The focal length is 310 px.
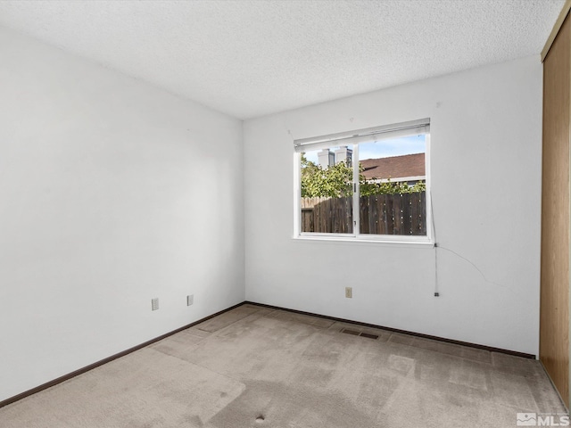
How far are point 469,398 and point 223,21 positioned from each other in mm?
3028

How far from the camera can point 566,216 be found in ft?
6.64

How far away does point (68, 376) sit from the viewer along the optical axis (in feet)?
7.91

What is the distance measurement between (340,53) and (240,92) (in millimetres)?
1233

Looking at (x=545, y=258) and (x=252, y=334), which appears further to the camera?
(x=252, y=334)

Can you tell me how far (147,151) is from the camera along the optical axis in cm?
309

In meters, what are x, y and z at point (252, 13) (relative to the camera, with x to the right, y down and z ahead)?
(-0.21, -1.30, 2.02)

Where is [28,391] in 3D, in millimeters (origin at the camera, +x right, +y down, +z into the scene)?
(-1818, 1257, 2199)

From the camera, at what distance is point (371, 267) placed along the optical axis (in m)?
3.39

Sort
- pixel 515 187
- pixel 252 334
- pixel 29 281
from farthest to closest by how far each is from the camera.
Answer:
pixel 252 334 > pixel 515 187 > pixel 29 281

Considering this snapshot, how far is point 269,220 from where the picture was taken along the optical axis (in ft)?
13.6

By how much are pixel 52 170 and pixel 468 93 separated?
359cm

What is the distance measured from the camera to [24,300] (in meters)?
2.21

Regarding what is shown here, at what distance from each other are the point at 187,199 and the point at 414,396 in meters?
2.82

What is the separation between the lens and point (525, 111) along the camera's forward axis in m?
2.62

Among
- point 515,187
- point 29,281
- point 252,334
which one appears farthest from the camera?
point 252,334

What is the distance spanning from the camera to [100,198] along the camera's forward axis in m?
2.68

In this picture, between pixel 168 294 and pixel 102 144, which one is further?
pixel 168 294

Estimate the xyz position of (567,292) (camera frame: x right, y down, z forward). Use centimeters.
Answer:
(179, 50, 197)

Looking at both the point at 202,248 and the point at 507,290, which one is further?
the point at 202,248

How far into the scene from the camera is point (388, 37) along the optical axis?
2.31 m

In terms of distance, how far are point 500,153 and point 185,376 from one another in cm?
323

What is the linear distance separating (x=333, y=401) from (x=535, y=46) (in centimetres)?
309
